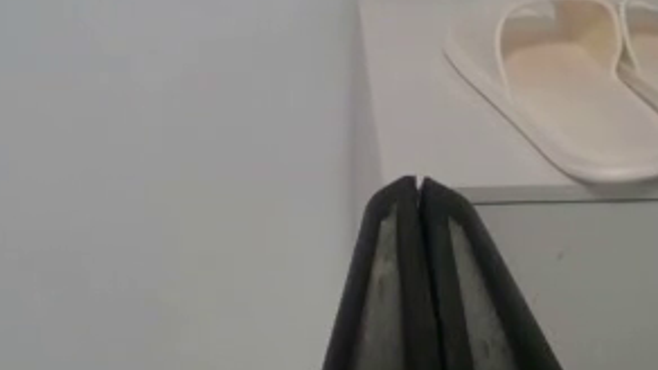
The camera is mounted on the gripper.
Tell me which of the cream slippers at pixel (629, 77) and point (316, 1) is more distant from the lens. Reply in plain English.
Point (316, 1) is the more distant one.
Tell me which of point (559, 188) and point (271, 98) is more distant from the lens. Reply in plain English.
Point (271, 98) is the more distant one.
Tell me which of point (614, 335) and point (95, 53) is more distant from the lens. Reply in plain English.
Point (95, 53) is the more distant one.
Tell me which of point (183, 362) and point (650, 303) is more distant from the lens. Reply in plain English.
Point (183, 362) is the more distant one.
